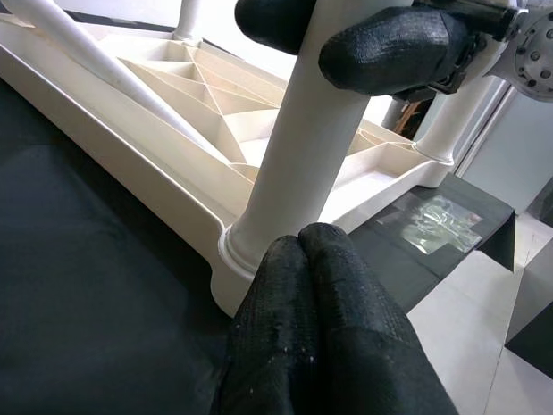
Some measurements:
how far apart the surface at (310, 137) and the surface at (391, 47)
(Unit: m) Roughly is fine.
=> 0.05
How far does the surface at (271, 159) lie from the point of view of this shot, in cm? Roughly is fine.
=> 17
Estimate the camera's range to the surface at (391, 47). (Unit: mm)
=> 112
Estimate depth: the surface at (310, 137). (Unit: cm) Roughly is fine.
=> 15
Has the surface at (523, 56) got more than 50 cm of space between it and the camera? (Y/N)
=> N.
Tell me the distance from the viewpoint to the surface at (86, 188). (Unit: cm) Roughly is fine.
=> 25
